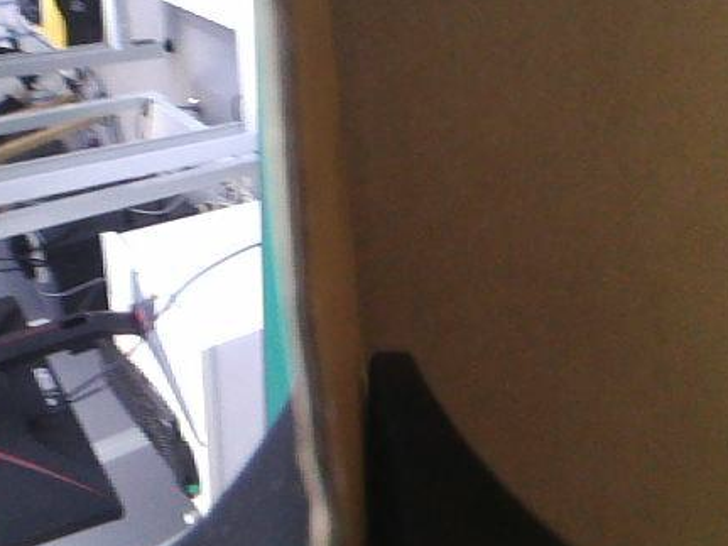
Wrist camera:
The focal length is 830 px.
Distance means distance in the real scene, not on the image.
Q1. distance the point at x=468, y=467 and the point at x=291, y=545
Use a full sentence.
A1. The actual distance between the point at x=468, y=467 and the point at x=291, y=545 is close to 0.02 m.

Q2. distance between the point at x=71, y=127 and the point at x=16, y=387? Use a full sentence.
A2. The point at x=71, y=127 and the point at x=16, y=387 are 2.06 m apart.

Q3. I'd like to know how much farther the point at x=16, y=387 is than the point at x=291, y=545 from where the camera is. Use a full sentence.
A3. The point at x=16, y=387 is more remote from the camera than the point at x=291, y=545 by 1.37 m.

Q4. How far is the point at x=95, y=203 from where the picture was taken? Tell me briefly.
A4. The point at x=95, y=203 sits 1.84 m from the camera.

